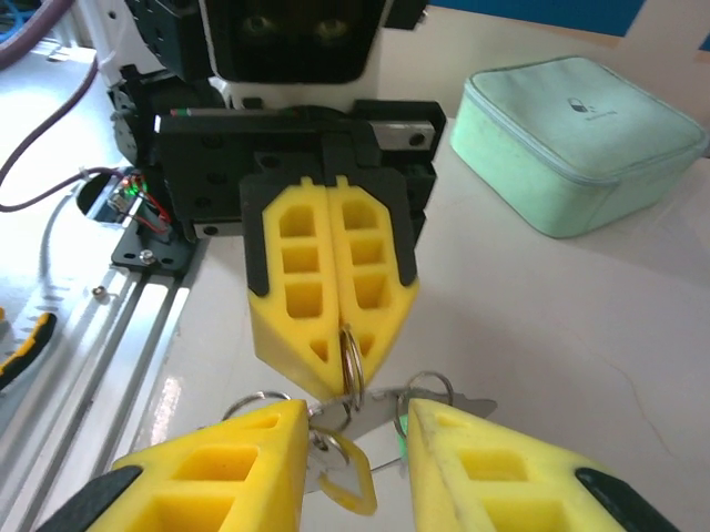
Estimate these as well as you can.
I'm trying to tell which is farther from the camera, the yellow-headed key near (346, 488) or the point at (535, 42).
point at (535, 42)
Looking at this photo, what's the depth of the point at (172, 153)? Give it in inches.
5.5
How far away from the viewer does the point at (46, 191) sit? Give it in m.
0.448
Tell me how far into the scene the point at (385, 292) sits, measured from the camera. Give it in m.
0.129
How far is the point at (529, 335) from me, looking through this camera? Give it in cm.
41.1
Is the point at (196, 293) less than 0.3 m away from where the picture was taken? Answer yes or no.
no
